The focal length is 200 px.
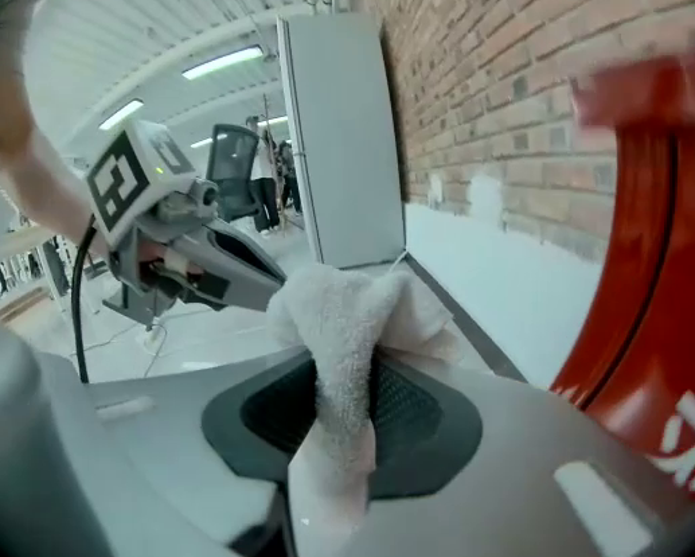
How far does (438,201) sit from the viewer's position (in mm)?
745

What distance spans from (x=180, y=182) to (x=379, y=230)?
3.546 ft

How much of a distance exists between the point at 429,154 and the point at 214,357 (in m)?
1.174

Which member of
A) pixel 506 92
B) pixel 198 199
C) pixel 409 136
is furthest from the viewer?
pixel 409 136

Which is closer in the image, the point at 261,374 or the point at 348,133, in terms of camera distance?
the point at 261,374

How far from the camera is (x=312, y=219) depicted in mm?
1064

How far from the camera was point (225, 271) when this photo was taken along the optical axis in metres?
0.136

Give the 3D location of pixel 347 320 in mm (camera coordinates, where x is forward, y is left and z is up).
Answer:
(91, 0, -19)

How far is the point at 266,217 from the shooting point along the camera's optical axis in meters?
2.668

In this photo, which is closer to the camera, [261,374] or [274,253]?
[261,374]

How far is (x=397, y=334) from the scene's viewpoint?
0.095 meters

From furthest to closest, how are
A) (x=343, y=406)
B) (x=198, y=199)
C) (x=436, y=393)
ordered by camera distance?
(x=198, y=199)
(x=343, y=406)
(x=436, y=393)

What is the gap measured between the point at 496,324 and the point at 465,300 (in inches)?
6.09

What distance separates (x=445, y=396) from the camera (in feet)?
0.190

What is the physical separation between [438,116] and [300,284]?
2.697 feet

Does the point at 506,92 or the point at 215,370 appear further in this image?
the point at 506,92

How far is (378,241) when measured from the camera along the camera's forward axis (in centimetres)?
116.1

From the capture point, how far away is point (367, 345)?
0.090 m

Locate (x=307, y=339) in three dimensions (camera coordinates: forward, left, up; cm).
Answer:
(9.3, 1.8, -2.8)

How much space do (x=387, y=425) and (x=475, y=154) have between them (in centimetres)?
65.4

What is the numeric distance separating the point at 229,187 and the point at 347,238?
86.6 cm

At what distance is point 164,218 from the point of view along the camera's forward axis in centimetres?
11.3

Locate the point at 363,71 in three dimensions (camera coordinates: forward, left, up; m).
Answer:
(0.742, -0.085, 1.074)
